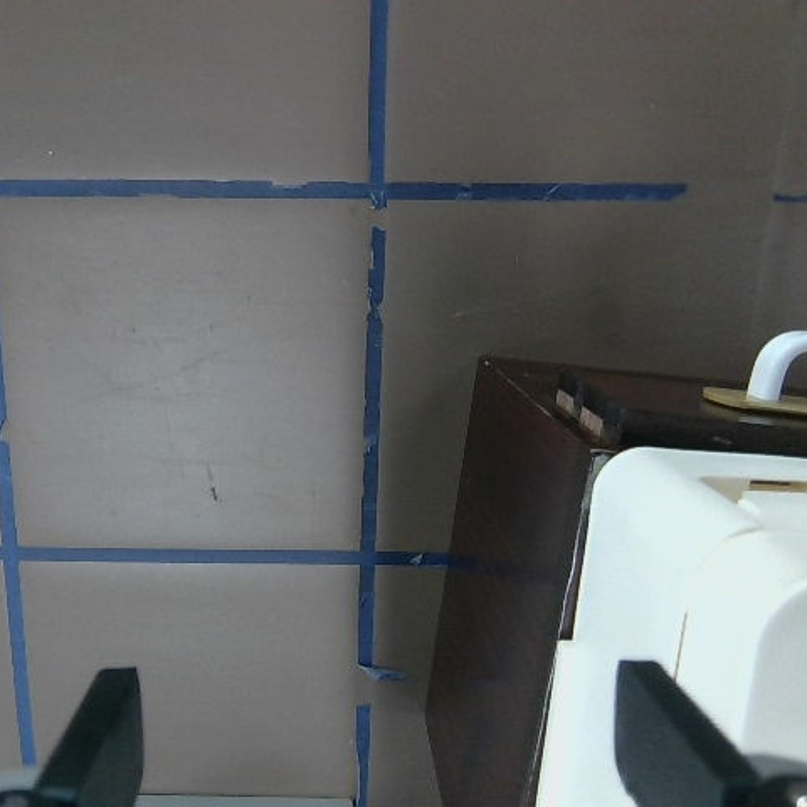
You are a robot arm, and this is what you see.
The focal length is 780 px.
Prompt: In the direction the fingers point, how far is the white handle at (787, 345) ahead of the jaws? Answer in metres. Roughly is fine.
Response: Looks like 0.19 metres.

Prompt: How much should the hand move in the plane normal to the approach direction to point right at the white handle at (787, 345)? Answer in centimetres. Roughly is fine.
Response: It's 20 centimetres right and 6 centimetres up.

